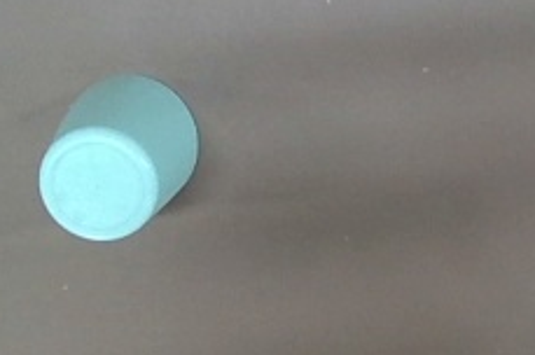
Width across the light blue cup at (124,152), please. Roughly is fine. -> 6 centimeters
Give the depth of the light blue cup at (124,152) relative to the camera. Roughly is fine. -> 42 centimeters
